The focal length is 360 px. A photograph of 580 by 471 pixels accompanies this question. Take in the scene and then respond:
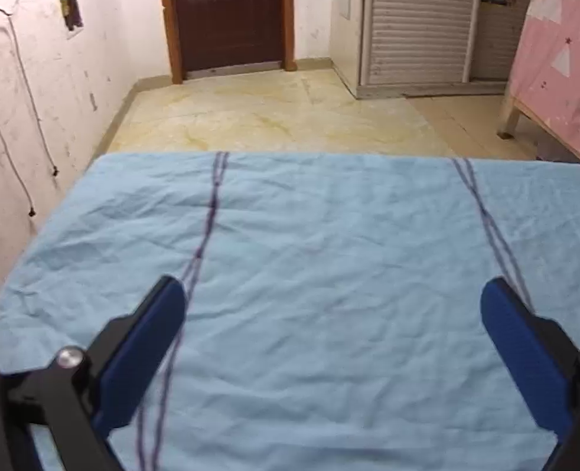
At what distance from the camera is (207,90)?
2.26 metres

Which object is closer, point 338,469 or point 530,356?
point 530,356

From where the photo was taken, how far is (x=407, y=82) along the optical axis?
201.0 centimetres

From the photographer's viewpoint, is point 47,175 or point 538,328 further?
point 47,175

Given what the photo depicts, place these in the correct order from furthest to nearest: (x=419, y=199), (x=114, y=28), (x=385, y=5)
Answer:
(x=114, y=28), (x=385, y=5), (x=419, y=199)

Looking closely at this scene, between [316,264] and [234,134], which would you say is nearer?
[316,264]

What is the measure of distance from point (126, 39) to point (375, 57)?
5.555 ft

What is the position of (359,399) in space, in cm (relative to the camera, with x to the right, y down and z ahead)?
(3.1, 7.9, 15.9)

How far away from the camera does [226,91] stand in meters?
2.22

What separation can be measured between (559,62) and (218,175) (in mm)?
1669

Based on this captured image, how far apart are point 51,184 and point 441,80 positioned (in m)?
2.23

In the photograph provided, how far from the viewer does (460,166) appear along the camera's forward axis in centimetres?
28.3

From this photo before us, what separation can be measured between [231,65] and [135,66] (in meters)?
0.72

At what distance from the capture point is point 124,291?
20.8 cm

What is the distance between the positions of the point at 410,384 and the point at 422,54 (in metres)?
2.19

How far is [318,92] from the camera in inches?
84.69

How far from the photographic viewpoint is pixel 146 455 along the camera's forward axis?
0.14m

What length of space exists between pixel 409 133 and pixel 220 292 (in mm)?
1761

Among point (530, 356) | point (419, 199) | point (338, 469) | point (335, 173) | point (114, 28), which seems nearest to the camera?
point (530, 356)

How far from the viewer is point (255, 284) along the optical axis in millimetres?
212

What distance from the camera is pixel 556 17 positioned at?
3.557 ft

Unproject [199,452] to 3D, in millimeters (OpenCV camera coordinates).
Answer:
(-43, 100, 142)

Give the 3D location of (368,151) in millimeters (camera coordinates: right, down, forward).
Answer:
(368, -393, 1646)
